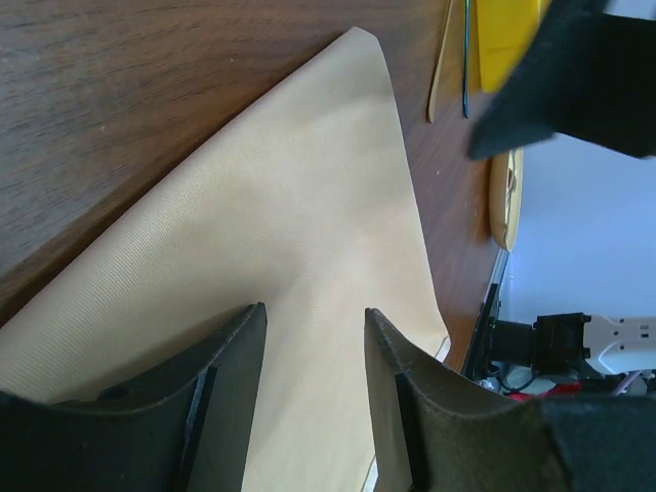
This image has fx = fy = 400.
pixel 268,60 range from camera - 15.1 cm.
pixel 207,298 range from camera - 13.0 cm.
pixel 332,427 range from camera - 21.1 cm.
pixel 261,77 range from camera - 14.8 cm.
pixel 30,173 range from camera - 8.7 cm.
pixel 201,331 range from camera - 12.9 cm.
